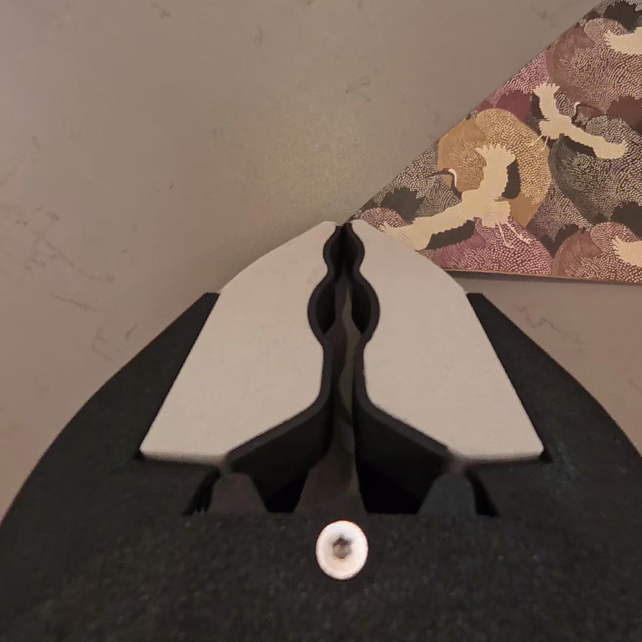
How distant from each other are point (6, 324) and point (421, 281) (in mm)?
141

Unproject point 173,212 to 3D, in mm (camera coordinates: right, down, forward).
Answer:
(-52, -39, 147)

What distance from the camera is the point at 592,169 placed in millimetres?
137

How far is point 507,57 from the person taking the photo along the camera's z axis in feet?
0.459

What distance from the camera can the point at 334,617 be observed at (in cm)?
4.9

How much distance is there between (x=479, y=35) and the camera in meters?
0.141

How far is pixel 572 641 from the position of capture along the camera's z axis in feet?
0.150

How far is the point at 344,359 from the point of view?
0.468 feet

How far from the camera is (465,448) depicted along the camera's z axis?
0.216 ft

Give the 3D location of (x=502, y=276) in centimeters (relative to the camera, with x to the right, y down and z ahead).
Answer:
(6.3, -1.6, 13.9)

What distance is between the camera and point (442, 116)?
0.142 m

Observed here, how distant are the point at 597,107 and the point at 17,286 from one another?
0.216 meters

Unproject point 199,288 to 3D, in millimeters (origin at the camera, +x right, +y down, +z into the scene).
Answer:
(-41, -12, 146)

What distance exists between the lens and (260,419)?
7.2cm
